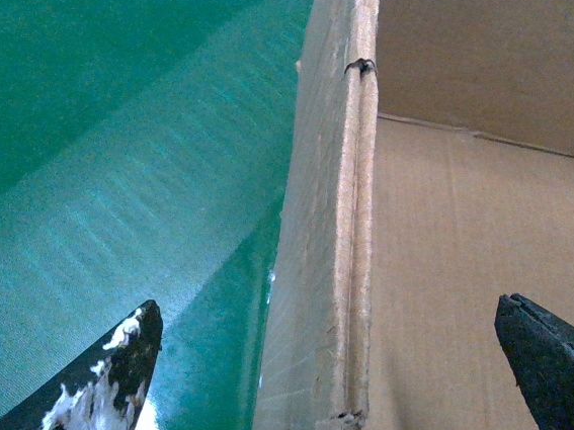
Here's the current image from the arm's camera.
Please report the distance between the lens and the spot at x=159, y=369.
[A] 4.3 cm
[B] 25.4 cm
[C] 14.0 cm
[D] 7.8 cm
B
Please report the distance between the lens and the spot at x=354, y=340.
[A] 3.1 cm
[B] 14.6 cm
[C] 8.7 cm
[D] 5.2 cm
C
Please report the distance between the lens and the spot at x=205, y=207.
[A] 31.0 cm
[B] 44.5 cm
A
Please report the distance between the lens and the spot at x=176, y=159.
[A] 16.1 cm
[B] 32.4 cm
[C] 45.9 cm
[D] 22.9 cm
B
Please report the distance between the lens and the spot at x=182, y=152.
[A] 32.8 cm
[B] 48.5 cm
A
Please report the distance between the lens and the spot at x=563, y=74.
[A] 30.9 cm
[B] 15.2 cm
A
